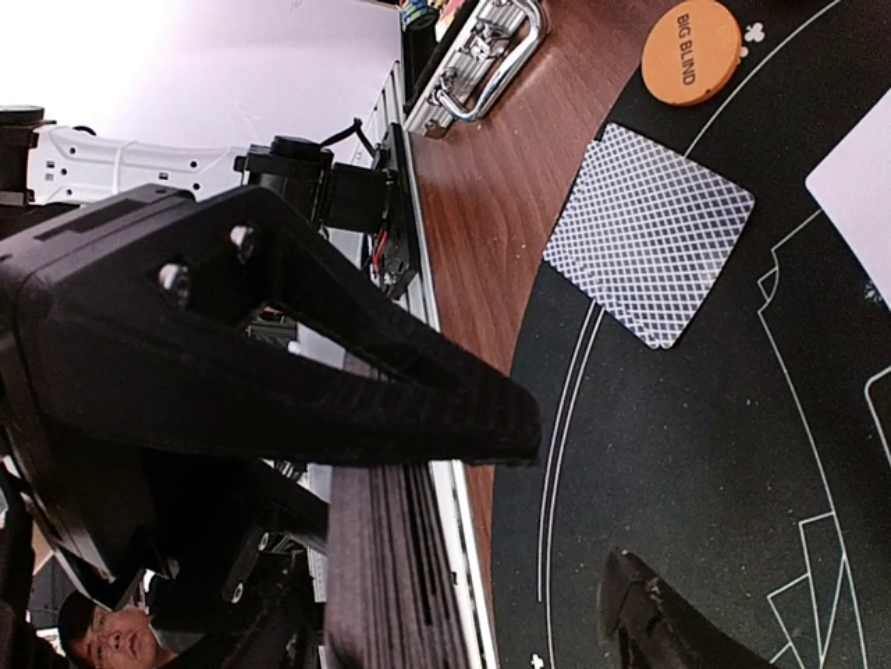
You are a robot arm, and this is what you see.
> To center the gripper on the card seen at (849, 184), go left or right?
Right.
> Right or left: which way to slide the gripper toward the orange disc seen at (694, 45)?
Right.
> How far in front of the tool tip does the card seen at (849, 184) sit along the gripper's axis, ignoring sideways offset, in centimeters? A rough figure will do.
Approximately 4 cm.
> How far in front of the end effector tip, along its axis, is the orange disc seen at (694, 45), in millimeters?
Approximately 112 mm.
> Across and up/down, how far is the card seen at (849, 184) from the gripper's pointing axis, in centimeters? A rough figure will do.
11 cm right / 9 cm up.
